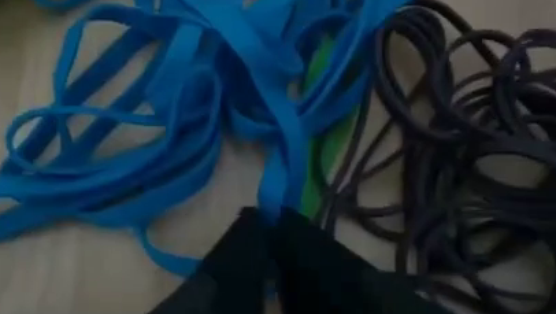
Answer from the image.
### Not the pixel distance, the real one: how far is the spot at pixel [460, 242] from the spot at pixel [323, 34] in millimeters? A rough figure will do. Spell it out.
sixty-five millimetres

### Roughly how far is the spot at pixel [55, 184] from the spot at pixel [110, 56] in the actual scene in millimeters? A rough figure will do. Spell it out.
forty-two millimetres

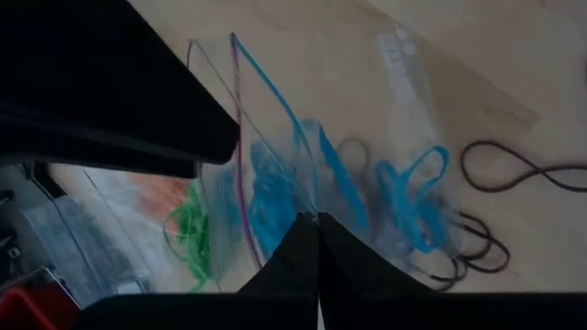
### Not the pixel distance, the real one: how far is the spot at pixel [260, 16] from the spot at pixel [544, 258] in millimeters? A rough figure will do. Spell it out.
two hundred fifty-nine millimetres

### Roughly how far is the spot at pixel [515, 194] from the spot at pixel [242, 208] in the actual scene in millimeters? A rough figure will do. Spell it out.
two hundred twenty-five millimetres

